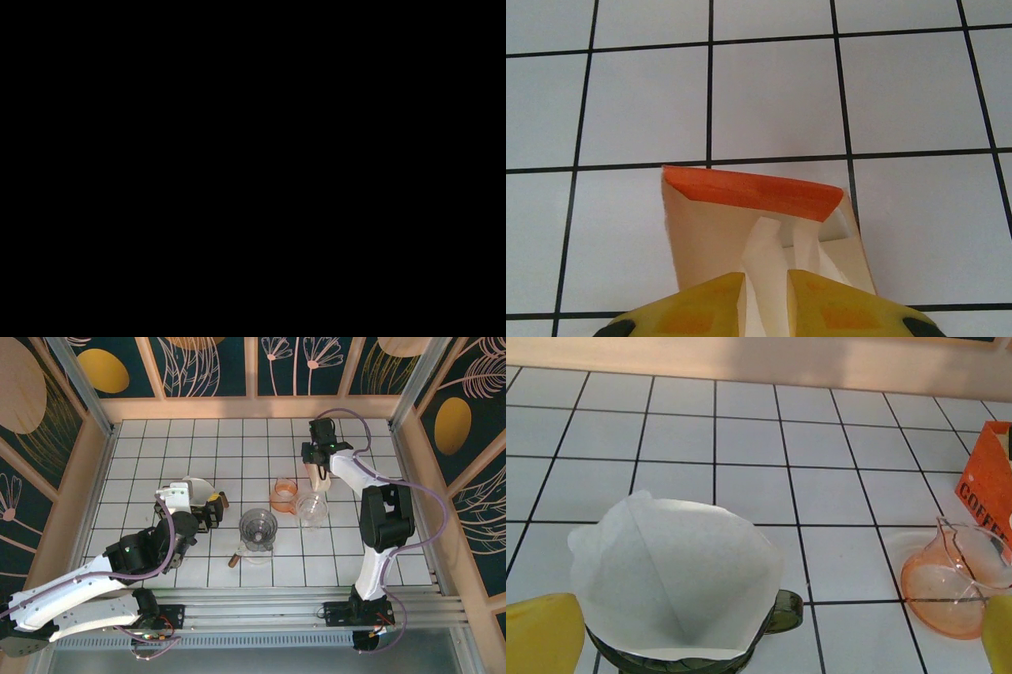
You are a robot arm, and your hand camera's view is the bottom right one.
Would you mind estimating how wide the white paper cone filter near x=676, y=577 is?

Around 10.7 centimetres, I'd say.

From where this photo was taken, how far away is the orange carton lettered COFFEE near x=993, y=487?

The depth is 49.0 centimetres.

